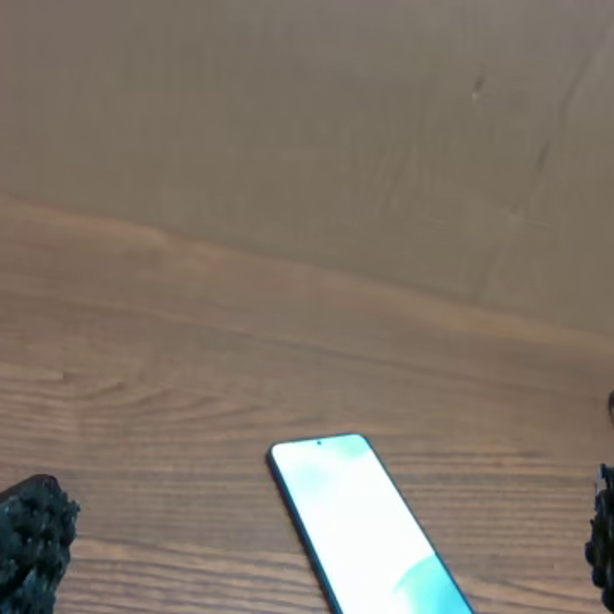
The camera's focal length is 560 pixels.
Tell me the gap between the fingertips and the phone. Approximately 24.0cm.
